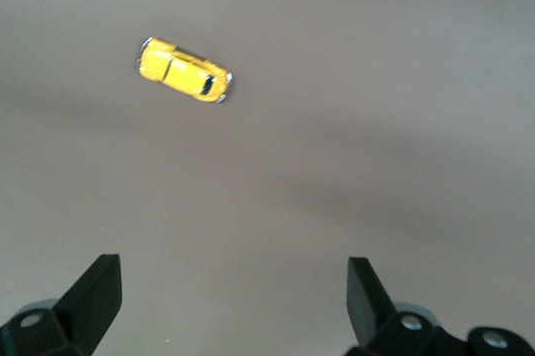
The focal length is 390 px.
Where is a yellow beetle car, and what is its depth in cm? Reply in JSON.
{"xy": [168, 64], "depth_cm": 44.6}
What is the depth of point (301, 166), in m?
0.51
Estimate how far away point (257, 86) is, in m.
0.48
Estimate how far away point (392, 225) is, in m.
0.53
